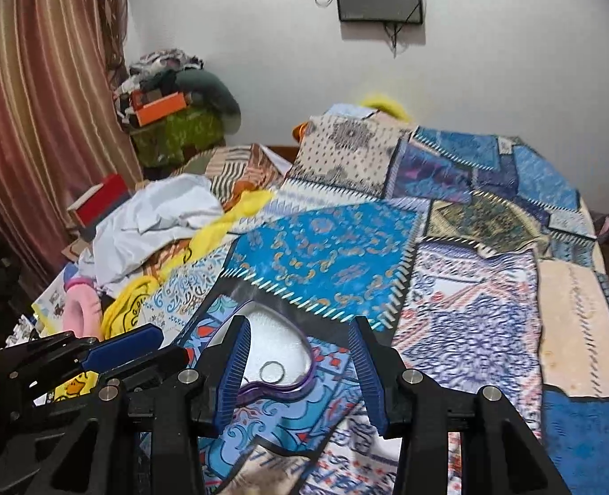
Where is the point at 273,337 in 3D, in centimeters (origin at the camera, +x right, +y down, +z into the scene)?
(-2.9, 8.4, 24.8)

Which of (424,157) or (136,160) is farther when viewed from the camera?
(136,160)

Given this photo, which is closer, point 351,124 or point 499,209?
point 499,209

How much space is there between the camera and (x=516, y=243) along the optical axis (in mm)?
339

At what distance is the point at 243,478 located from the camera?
0.15m

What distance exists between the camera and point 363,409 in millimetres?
172

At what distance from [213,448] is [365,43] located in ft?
5.01

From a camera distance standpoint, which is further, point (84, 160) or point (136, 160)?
point (136, 160)

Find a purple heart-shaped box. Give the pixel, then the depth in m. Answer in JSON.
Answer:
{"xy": [300, 384], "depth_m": 0.200}

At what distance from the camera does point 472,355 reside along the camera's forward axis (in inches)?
7.12

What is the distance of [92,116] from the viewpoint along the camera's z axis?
1.18 metres

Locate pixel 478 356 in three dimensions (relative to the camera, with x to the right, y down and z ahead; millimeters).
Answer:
(142, 87, 179)

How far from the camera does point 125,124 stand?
1.29m

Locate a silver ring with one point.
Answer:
(271, 371)

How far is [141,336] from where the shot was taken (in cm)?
14.3

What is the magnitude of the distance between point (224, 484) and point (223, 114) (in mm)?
1843

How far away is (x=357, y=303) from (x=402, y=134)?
0.52 meters

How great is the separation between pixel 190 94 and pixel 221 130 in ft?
1.36

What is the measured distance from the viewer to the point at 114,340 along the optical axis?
0.13 metres
